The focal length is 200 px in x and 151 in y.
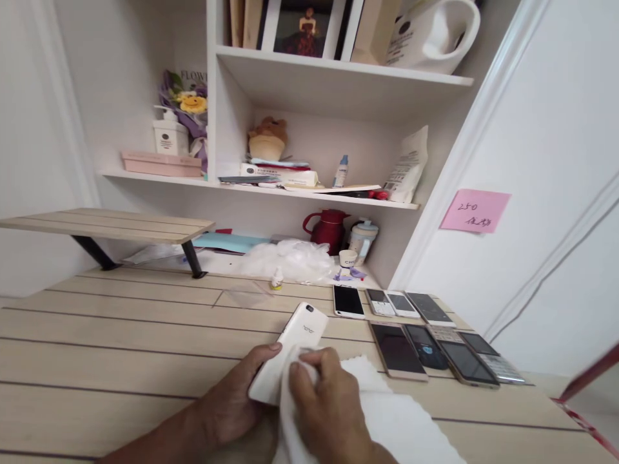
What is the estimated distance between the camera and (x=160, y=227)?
418 millimetres

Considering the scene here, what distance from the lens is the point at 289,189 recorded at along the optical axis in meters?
0.542

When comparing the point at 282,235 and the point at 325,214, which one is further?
the point at 282,235

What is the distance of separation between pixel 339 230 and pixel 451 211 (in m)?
0.401

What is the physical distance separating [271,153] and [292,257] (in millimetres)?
482

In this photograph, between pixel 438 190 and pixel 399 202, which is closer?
pixel 438 190

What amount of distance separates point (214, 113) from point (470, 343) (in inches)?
34.11

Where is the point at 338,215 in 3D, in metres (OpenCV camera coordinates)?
(0.115, -0.090, 0.823)

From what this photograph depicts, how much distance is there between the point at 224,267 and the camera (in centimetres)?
67.4

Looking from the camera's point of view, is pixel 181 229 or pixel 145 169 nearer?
pixel 181 229

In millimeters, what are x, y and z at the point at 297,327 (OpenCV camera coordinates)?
(-18, 186, 305)

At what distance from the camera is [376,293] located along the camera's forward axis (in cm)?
61.3

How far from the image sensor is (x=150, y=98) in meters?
0.578

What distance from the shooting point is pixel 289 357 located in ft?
0.919

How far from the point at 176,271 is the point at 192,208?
0.437 meters

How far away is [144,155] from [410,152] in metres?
0.736

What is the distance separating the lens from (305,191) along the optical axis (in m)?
0.547

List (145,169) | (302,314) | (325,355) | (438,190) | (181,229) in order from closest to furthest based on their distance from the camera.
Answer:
(325,355), (302,314), (181,229), (438,190), (145,169)

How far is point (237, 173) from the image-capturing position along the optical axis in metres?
0.685

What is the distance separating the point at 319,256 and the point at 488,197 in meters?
0.513

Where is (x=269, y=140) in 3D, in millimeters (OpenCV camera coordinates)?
(-134, -405, 666)

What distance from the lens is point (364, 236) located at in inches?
30.25

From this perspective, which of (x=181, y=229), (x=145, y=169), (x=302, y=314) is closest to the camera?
(x=302, y=314)
